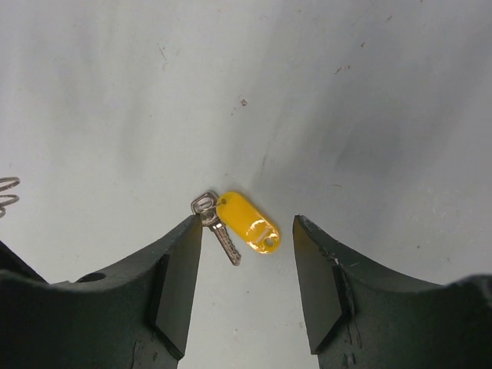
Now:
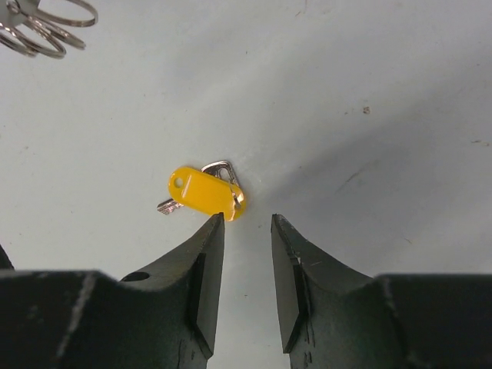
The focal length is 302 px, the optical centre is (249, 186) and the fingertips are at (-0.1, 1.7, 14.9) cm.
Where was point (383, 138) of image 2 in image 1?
[268, 115]
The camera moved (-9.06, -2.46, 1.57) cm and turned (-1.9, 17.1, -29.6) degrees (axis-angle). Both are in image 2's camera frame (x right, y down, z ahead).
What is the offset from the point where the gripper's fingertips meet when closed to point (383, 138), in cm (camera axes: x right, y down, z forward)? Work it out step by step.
Same point in image 1: (268, 115)
Lens distortion: small
Without the rotation = (268, 115) rotated by (1.9, -17.1, 29.6) degrees = (217, 100)
Shift in x = 217 - 383 = -166 px
Pixels from centre = 217 - 249 = -32 px
Depth = (focal length × move right - pixels from centre × move ahead) / shift = (302 × (-9.06) - (-32) × 1.57) / (-166) = (-2736.12 - (-50.24)) / (-166) = -2685.88 / (-166) = 16.2 cm
Right of the camera = (x - centre x) × depth / focal length = (383 - 249) × 16.2 / 302 = 7.2 cm
Down from the camera = (y - centre y) × depth / focal length = (138 - 186) × 16.2 / 302 = -2.6 cm
From the fingertips = (right, down, depth) - fingertips = (7.2, -2.6, 16.2) - (-0.1, 1.7, 14.9) = (7.3, -4.3, 1.3) cm
If I closed now, would that point be between the fingertips? no
